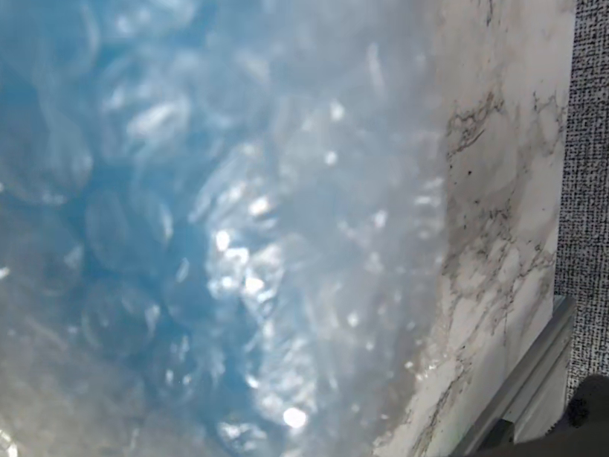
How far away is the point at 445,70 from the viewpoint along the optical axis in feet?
0.973

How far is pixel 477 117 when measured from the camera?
13.40 inches

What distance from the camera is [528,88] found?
1.339ft

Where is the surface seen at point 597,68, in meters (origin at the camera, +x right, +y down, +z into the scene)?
(0.245, -0.126, 0.554)

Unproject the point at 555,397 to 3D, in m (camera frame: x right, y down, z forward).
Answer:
(0.244, 0.165, 0.578)

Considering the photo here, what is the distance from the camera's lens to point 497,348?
43.5cm

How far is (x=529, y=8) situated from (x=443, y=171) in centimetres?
14.6

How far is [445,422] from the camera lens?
36.2 cm

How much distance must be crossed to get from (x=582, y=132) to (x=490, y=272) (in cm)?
24.0

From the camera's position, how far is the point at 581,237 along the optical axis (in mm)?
591

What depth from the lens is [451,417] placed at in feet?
1.216

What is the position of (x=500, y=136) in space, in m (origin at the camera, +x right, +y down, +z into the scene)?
(0.117, -0.051, 0.376)

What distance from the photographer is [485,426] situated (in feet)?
1.393

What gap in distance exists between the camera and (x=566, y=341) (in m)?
0.587
